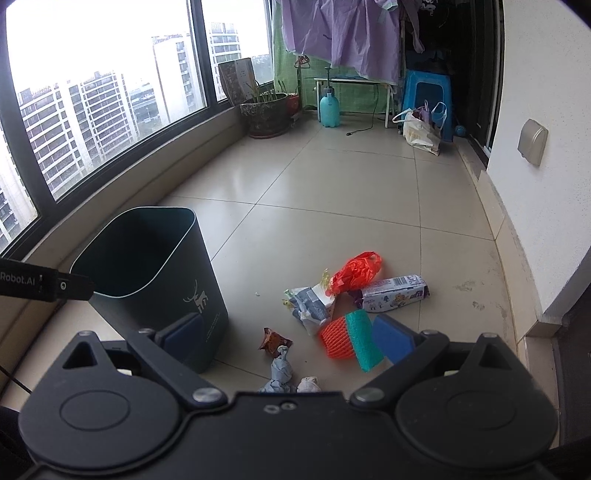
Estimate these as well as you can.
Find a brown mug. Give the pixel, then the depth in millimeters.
There isn't a brown mug in this view.
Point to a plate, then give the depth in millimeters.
I can't answer that: there isn't a plate in the photo.
Can you tell how far the grey-white wrapper at (312,304) is from the camera in millimeters? Answer in a sentence.
The depth is 585 millimeters.
Where in the image can you see a brown wrapper?
(273,341)
Depth estimate for the orange plastic bag, please. Measure in millimeters. Tell me briefly.
Looks like 635 millimeters.
Point to a purple-white packet.
(395,293)
